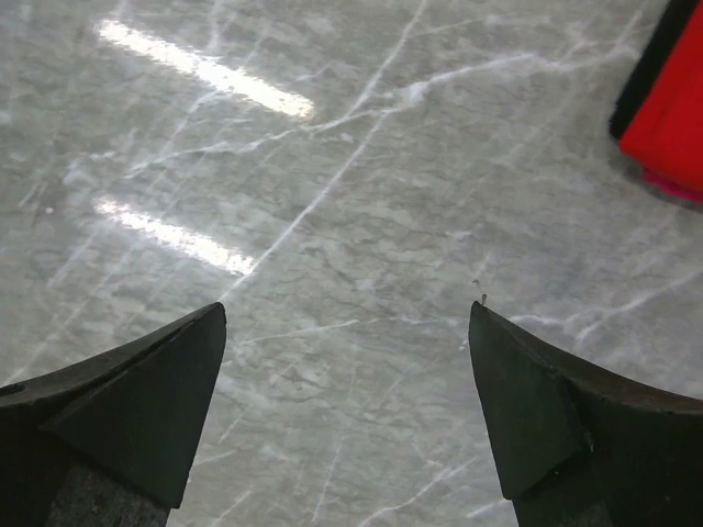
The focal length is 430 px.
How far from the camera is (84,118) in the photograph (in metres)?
0.306

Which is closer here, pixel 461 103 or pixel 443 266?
pixel 461 103

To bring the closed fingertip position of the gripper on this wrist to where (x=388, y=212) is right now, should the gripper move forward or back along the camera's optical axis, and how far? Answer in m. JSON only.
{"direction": "forward", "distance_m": 0.162}

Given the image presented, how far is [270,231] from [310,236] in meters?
0.029

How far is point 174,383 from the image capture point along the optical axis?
0.361 ft

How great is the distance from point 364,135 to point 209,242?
0.454 ft

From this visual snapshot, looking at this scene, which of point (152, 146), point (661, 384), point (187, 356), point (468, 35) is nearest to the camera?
point (187, 356)

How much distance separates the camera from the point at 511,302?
321 millimetres

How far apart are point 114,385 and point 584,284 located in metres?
0.316

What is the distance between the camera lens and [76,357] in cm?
34.7

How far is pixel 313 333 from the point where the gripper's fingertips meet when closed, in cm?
19.0

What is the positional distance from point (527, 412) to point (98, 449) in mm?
88

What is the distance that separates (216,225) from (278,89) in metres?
0.107

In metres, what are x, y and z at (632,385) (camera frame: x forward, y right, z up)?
(0.081, 0.051, -0.024)

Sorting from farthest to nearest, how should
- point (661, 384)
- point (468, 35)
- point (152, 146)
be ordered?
point (661, 384), point (152, 146), point (468, 35)

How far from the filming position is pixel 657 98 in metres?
0.245

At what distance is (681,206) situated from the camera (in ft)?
0.988

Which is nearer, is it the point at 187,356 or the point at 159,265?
the point at 187,356

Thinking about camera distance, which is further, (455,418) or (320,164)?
(455,418)

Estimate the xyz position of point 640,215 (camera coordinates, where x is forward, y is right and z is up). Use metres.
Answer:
(0.304, 0.200, 0.033)

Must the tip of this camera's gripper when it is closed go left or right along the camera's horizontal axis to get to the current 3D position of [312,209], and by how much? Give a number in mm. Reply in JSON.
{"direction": "left", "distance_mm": 29}

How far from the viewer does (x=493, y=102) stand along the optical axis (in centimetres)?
29.2

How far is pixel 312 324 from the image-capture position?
13.06 inches

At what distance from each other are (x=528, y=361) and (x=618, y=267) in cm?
26.6

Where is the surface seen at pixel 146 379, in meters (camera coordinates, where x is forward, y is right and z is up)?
(0.096, -0.048, -0.026)

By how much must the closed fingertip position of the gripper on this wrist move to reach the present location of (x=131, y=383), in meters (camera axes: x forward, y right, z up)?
(-0.059, -0.043, -0.007)

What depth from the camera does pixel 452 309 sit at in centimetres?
32.4
